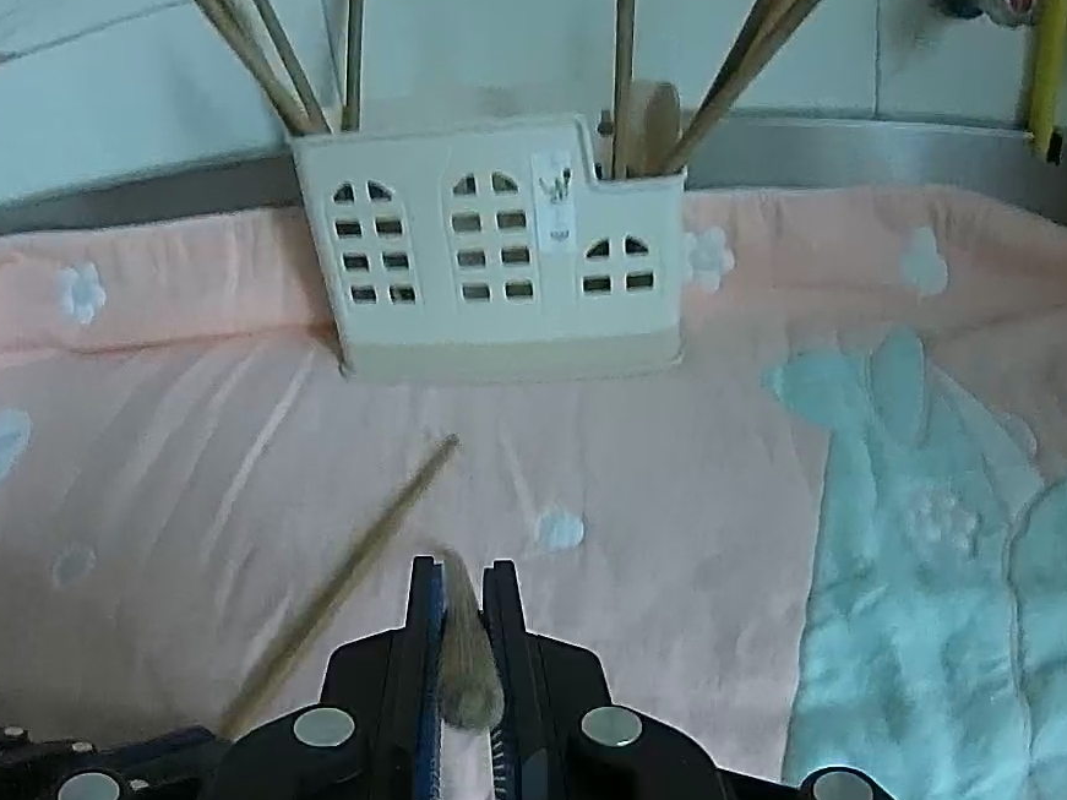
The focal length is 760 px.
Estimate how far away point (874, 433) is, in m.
0.329
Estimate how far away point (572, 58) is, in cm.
40.4
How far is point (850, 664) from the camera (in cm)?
22.9
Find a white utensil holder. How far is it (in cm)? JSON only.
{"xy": [478, 254], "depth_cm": 37.0}
